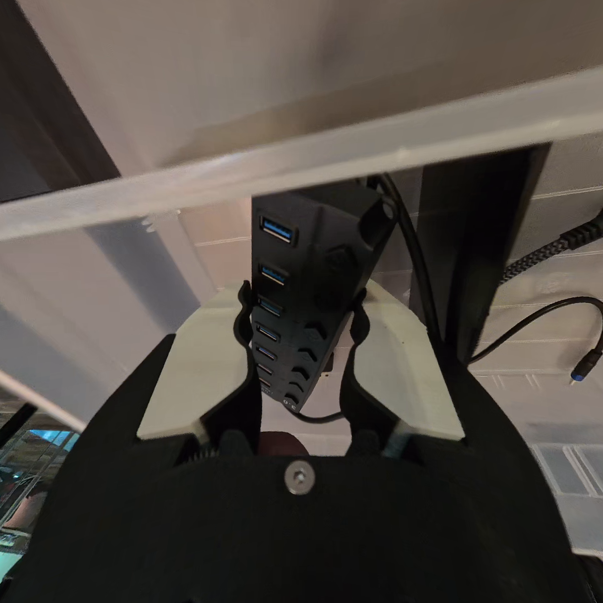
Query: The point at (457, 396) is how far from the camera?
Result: About 6.8 centimeters.
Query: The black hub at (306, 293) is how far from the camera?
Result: About 10.1 centimeters.
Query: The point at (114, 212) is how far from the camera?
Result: About 7.5 centimeters.
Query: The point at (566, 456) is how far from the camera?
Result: About 16.4 centimeters.
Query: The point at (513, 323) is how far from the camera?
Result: About 16.7 centimeters.
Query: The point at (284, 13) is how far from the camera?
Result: About 9.0 centimeters.
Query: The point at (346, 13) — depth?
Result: The depth is 8.8 centimeters.
